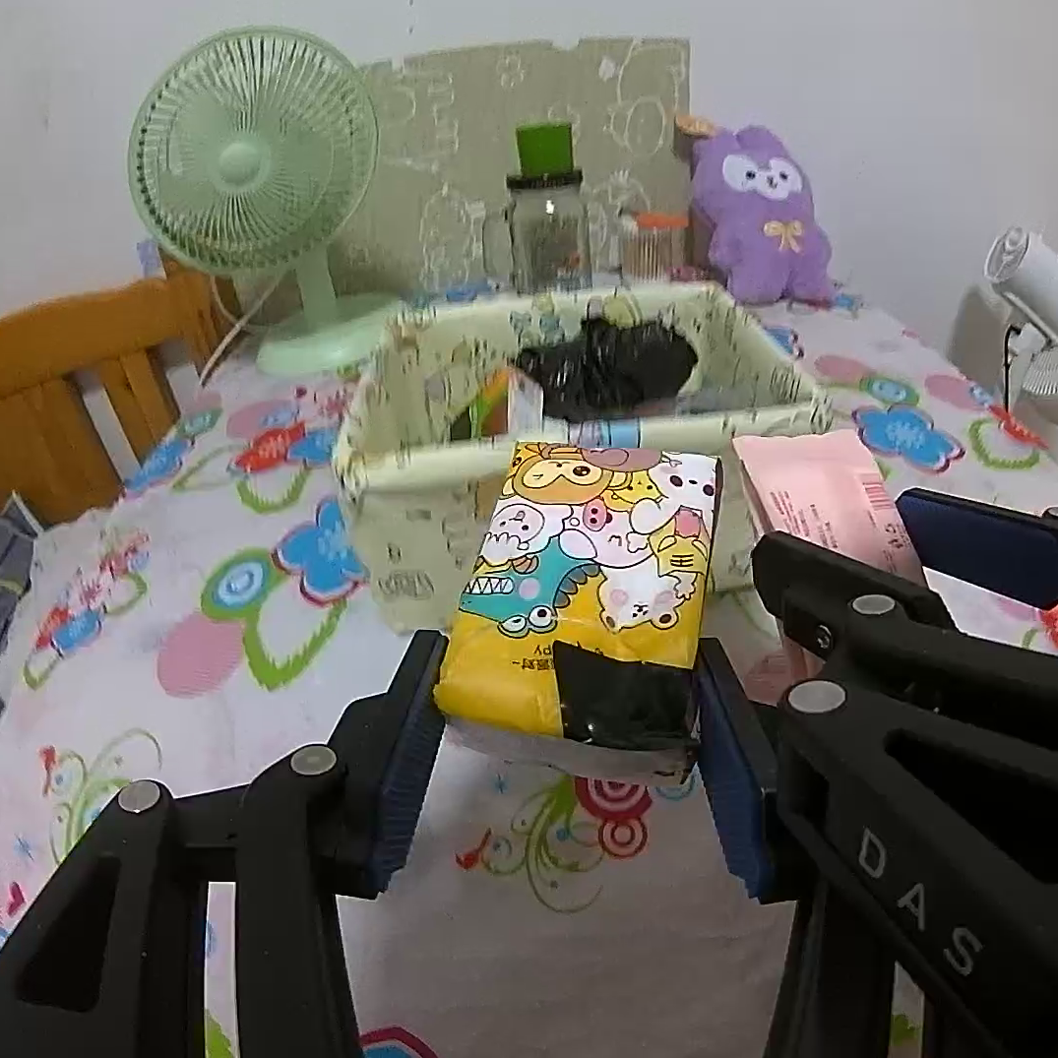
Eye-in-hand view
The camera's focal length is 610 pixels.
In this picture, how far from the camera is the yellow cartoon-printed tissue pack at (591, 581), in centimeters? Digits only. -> 11.6
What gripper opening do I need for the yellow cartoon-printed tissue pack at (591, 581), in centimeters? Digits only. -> 4.5
